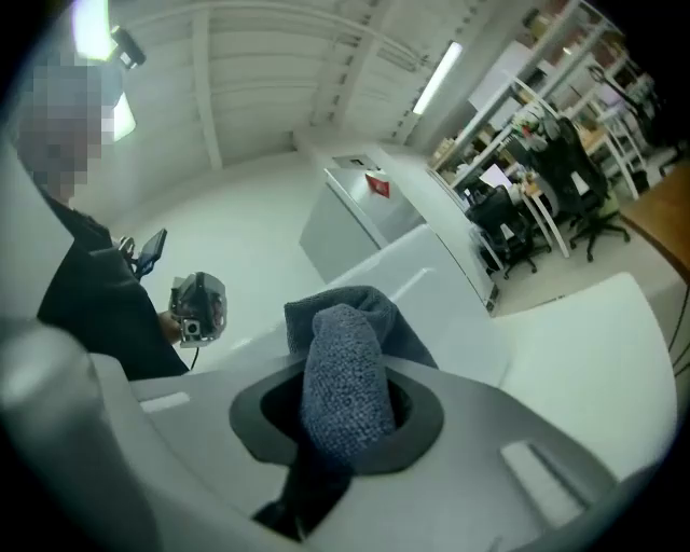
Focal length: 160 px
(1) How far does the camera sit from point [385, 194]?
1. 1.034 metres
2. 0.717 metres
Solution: 2. 0.717 metres
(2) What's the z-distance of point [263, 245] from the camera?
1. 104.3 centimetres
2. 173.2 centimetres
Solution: 1. 104.3 centimetres
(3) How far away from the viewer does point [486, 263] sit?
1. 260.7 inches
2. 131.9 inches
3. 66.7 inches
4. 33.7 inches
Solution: 3. 66.7 inches
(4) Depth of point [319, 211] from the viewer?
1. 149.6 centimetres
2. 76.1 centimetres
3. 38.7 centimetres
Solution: 2. 76.1 centimetres
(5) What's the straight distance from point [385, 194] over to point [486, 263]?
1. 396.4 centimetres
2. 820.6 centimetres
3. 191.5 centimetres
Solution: 3. 191.5 centimetres
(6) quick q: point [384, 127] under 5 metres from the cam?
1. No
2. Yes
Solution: 2. Yes
